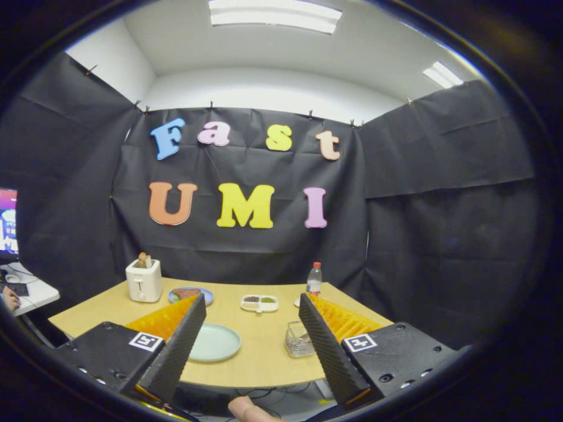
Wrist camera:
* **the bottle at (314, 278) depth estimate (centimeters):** 72
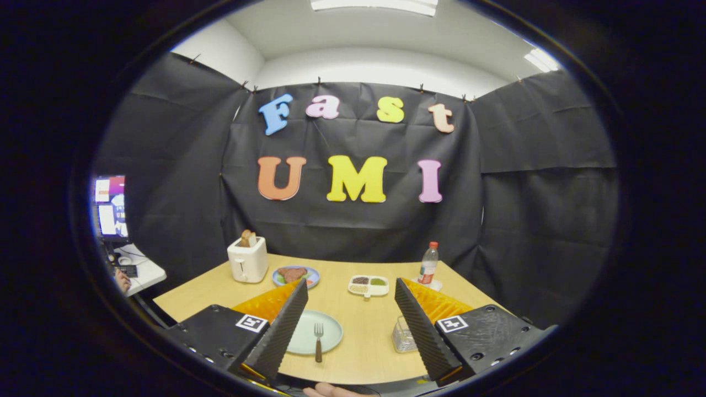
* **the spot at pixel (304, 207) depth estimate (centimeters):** 102
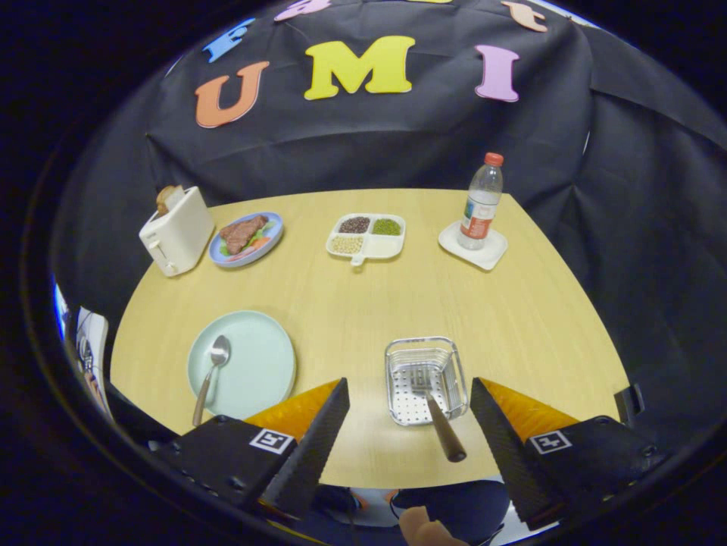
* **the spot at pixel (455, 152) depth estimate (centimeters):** 71
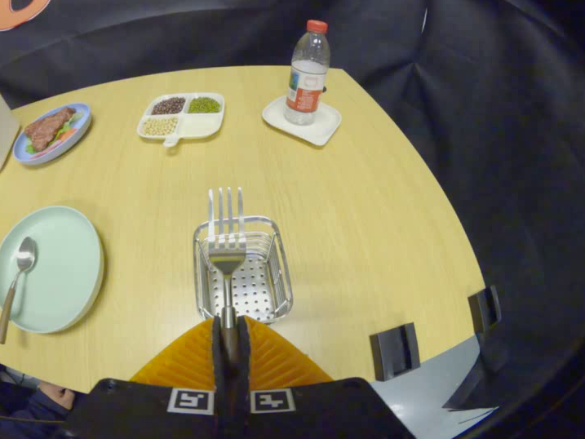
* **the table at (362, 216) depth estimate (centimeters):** 37
